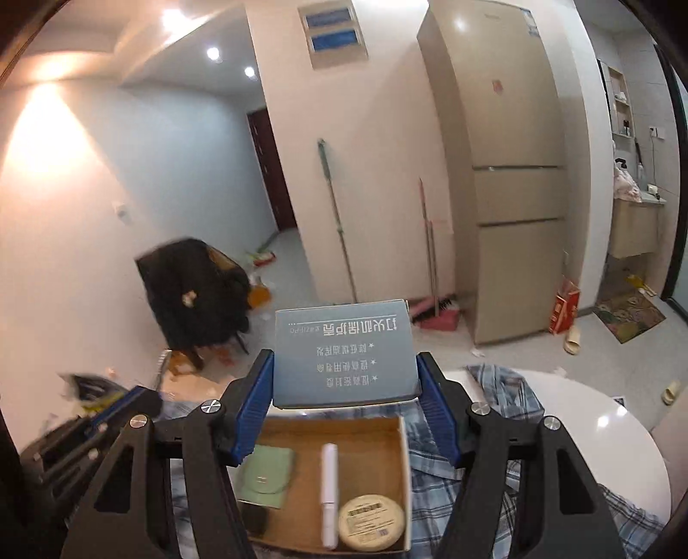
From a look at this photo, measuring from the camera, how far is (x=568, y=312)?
3.670 feet

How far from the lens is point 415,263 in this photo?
1.634m

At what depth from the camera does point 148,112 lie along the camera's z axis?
1.526 metres

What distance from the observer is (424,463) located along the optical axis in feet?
0.895

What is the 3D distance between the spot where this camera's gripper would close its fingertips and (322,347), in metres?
0.022

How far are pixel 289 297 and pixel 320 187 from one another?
1.139 m

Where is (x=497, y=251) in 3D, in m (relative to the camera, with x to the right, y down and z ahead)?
(0.707, -0.163, 1.053)

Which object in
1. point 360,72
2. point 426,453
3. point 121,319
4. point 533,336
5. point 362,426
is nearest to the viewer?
point 426,453

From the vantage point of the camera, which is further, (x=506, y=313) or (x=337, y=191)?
(x=337, y=191)

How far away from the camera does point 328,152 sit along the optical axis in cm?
136.8

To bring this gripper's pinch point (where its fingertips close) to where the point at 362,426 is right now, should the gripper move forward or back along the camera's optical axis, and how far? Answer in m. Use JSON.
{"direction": "forward", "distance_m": 0.194}

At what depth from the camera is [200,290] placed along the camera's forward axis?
1.290m

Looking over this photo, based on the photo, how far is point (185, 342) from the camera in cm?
139.8

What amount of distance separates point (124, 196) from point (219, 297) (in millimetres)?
1235

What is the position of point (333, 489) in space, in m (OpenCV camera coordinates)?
(-0.011, 0.232, 0.237)

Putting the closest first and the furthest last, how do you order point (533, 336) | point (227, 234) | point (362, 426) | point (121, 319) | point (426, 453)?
point (426, 453), point (362, 426), point (533, 336), point (121, 319), point (227, 234)

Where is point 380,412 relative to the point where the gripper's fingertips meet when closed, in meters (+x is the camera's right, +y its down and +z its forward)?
(0.056, 0.153, 0.237)

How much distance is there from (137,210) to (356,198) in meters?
1.705

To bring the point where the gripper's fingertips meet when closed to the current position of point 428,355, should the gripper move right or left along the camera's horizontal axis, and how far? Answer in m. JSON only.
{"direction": "right", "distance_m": 0.036}

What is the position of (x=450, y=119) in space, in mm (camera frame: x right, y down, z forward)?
(506, -787, 986)

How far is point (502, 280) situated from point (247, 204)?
11.018ft

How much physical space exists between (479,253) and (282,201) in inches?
145.44

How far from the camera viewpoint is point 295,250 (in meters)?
3.390

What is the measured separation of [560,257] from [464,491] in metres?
1.463

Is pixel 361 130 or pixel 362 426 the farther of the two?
pixel 361 130

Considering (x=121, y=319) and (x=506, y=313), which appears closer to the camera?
(x=506, y=313)

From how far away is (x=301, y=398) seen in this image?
0.335ft
